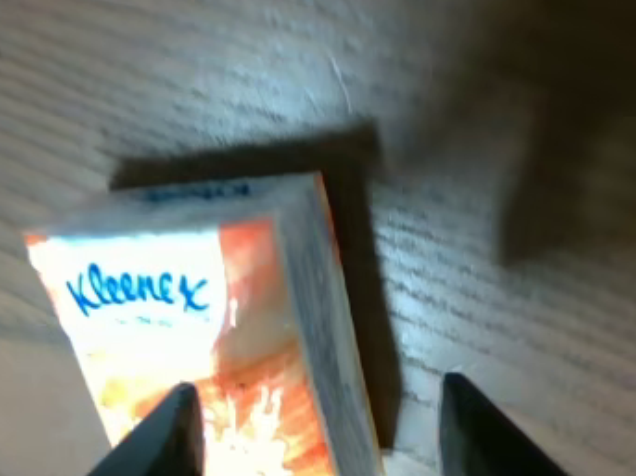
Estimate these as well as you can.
Prompt: Which of the spot at (440, 86) or the spot at (32, 165) is the shorter distance from the camera?
Response: The spot at (440, 86)

Prompt: Estimate how far from the lens the spot at (306, 400) is. No need to be exact.
Response: About 4 inches

Prompt: I want to know how far the spot at (290, 128) is from the camera. No need to be exact.
Response: About 4 inches

